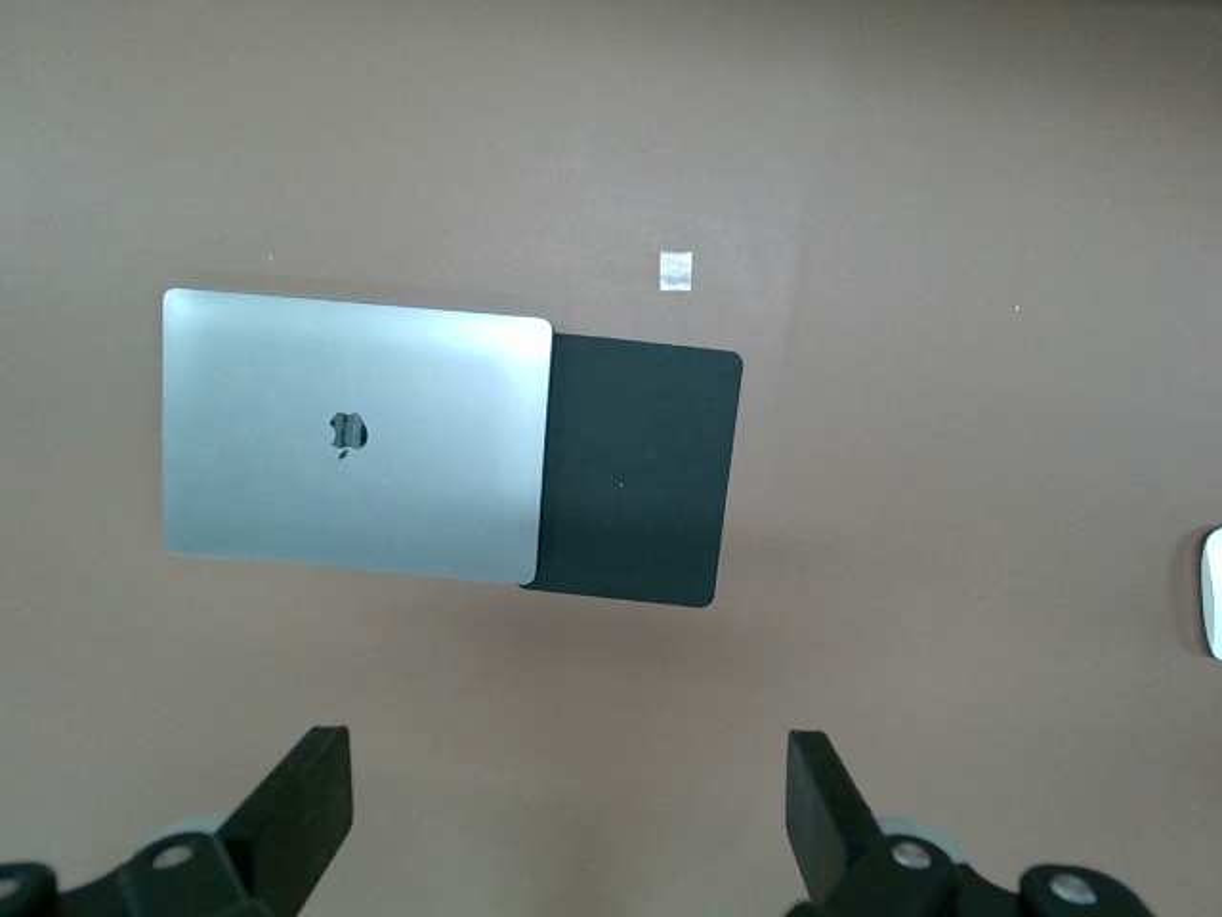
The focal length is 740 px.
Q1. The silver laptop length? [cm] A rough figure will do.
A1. 30

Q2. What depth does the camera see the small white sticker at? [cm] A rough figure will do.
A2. 57

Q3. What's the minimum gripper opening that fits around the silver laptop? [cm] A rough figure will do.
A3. 21

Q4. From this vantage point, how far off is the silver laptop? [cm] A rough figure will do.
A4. 58

